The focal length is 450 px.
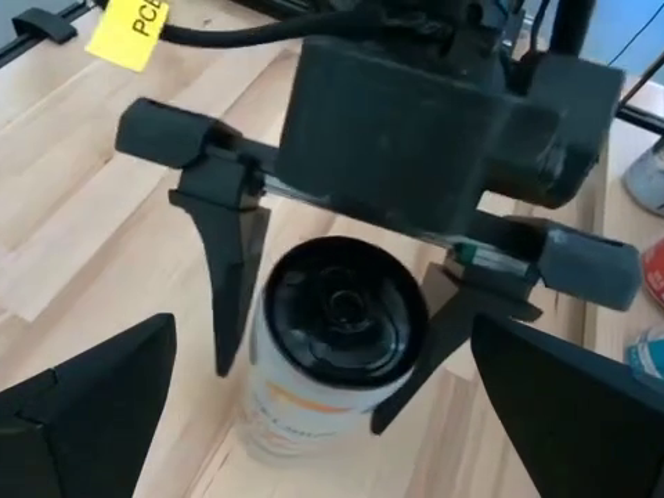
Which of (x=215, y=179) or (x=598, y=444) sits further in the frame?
(x=215, y=179)

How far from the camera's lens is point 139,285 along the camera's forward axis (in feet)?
0.973

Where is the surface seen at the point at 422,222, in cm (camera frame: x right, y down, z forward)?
(2.0, -0.6, 10.2)

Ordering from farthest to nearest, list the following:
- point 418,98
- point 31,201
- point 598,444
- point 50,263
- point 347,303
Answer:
point 31,201 → point 50,263 → point 347,303 → point 418,98 → point 598,444

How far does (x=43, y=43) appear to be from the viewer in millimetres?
404

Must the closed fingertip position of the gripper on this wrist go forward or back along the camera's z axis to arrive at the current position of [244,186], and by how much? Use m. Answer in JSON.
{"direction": "forward", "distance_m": 0.051}

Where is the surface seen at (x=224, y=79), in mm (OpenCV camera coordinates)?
(-106, -166, 431)

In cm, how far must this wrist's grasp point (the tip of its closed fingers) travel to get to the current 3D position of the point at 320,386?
3.6

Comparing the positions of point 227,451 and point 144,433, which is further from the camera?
point 227,451

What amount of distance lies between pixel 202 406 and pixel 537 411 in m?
0.222

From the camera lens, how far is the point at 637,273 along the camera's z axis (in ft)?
0.477

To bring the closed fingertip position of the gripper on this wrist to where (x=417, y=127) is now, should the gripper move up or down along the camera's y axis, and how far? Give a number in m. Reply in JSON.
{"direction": "up", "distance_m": 0.044}

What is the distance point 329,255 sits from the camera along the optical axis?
0.506 feet

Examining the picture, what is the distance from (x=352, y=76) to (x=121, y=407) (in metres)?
0.078

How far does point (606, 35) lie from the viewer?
180.0 centimetres

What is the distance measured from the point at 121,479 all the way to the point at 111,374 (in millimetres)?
21

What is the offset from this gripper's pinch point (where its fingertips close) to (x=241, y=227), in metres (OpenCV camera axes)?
(-0.032, -0.027, 0.051)

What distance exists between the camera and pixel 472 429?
29.8 cm

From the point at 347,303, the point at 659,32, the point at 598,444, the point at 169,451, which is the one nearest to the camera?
the point at 598,444

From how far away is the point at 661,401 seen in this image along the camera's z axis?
6.7 cm

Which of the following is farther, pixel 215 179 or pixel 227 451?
pixel 227 451

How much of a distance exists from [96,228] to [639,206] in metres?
0.424

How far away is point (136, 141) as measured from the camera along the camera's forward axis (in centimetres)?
15.0

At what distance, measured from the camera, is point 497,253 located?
0.523ft

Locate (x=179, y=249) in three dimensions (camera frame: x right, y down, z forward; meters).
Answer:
(-0.112, 0.000, 0.319)

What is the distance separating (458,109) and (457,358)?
26.0cm

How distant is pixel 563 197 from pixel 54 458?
0.363ft
